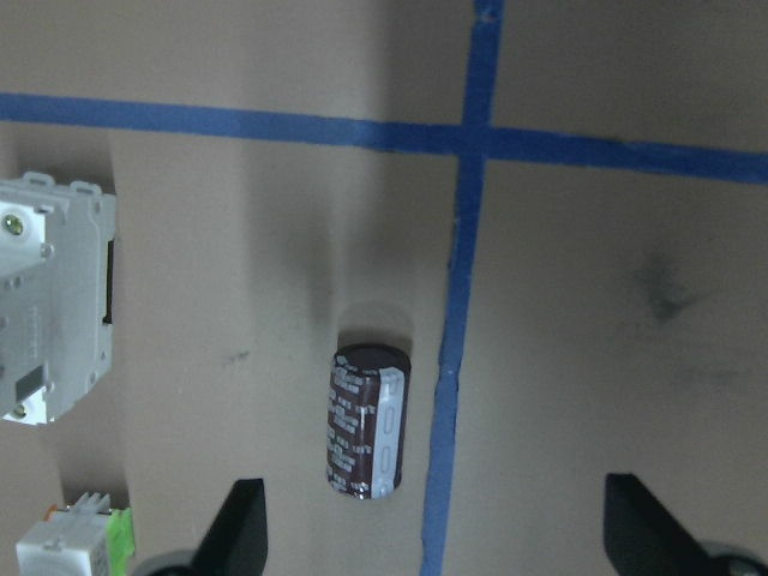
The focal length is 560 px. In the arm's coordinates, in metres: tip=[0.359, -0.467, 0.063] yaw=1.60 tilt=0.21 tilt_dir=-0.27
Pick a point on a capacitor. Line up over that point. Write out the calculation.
Capacitor: at (369, 372)
Going straight down, the gripper lands at: (428, 381)
Gap right in the picture ≈ -0.021 m
Gap up in the picture ≈ 0.017 m
Picture right, in the arm's axes = (cos(yaw), sin(yaw)) = (cos(1.60), sin(1.60)) = (-0.029, 1.000)
Picture up, in the arm's axes = (-sin(yaw), cos(yaw)) = (-1.000, -0.029)
Move = gap right × picture right + gap up × picture up = -0.021 × (-0.029, 1.000) + 0.017 × (-1.000, -0.029) = (-0.016, -0.021) m
Target = tip + move = (0.359, -0.467) + (-0.016, -0.021) = (0.343, -0.488) m
Length of the move = √((-0.016)² + (-0.021)²) = 0.026 m
Lined up before the move (within 0.02 m)? 0.026 ≥ 0.02, so no
